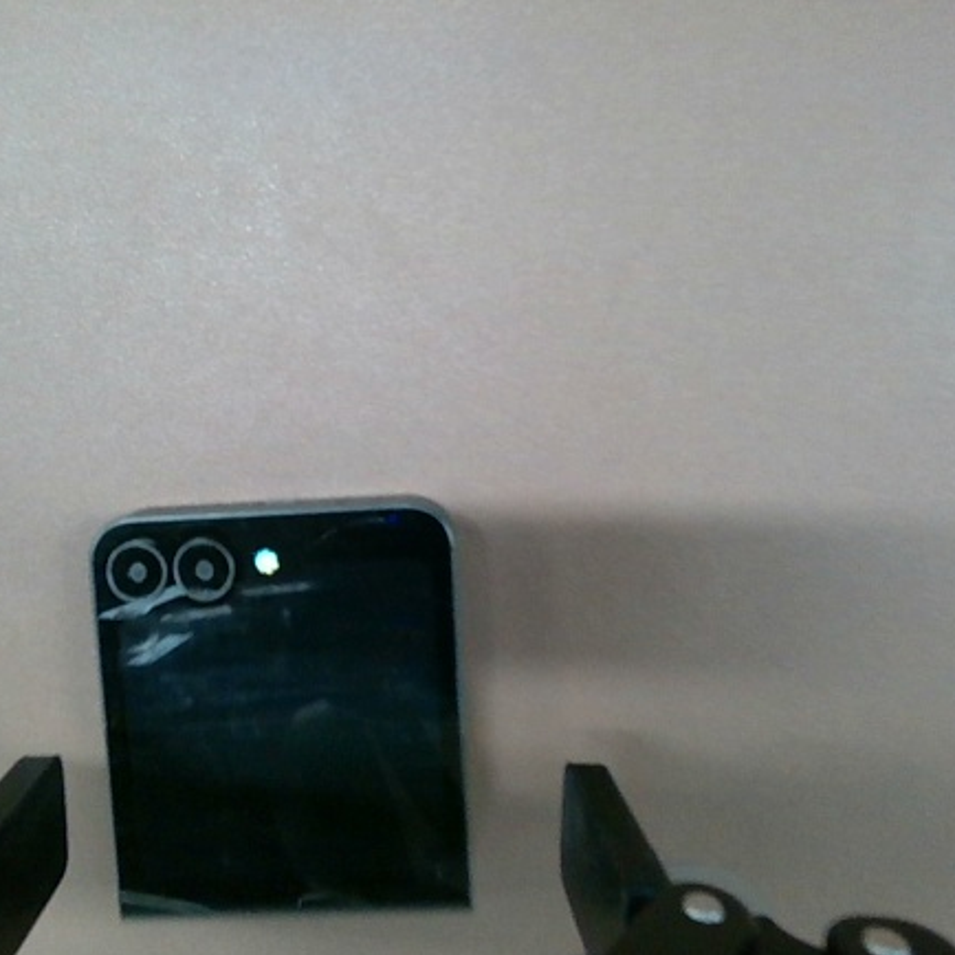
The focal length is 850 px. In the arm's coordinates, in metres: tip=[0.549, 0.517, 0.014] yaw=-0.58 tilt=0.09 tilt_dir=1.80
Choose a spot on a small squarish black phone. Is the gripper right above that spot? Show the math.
Small squarish black phone: at (280, 703)
Going straight down, the gripper lands at: (325, 769)
Error right in the image ≈ -0.009 m
Error up in the image ≈ 0.013 m
Image right, in the arm's axes = (cos(yaw), sin(yaw)) = (cos(-0.58), sin(-0.58)) = (0.836, -0.548)
Image up, in the arm's axes = (-sin(yaw), cos(yaw)) = (0.548, 0.836)
Move = error right × image right + error up × image up = -0.009 × (0.836, -0.548) + 0.013 × (0.548, 0.836) = (0.000, 0.016) m
New position = tip + move = (0.549, 0.517) + (0.000, 0.016) = (0.549, 0.533) m
Distance to move = √(0.000² + 0.016²) = 0.016 m
Lined up (within 0.02 m)? 0.016 < 0.02, so yes
